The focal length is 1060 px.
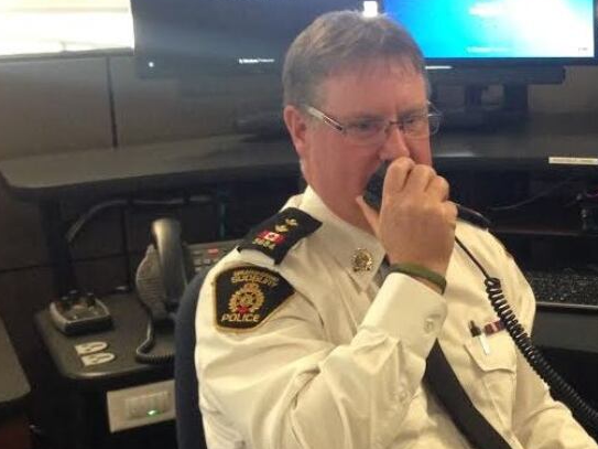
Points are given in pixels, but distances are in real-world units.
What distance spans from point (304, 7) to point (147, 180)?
0.56 metres

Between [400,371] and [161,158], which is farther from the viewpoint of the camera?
[161,158]

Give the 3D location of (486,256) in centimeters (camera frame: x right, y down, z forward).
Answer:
(26, 4, 149)

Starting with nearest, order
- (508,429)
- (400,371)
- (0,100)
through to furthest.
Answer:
(400,371) → (508,429) → (0,100)

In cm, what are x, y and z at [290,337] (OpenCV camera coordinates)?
(-1, 13, 120)

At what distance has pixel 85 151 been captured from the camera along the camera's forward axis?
232 cm

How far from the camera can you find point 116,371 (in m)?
1.78

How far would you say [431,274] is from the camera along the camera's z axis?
1.20 metres

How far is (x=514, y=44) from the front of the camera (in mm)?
2297

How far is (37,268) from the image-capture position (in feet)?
7.67

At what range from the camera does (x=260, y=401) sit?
3.74ft

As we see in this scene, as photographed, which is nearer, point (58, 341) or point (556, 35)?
point (58, 341)

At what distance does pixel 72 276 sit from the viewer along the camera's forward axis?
2282mm

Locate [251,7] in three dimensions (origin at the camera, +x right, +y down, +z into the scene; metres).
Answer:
(-0.10, -0.46, 2.29)

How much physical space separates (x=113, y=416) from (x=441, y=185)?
2.71 feet

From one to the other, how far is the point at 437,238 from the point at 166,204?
4.20 feet

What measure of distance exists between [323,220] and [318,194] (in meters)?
0.03

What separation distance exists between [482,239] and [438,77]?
94 centimetres

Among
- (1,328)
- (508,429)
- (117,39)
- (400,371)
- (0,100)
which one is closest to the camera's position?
(400,371)

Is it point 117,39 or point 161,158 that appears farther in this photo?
point 117,39

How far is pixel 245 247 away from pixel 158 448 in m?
0.73

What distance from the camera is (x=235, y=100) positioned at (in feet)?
8.02

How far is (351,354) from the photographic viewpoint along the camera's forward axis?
1134 mm
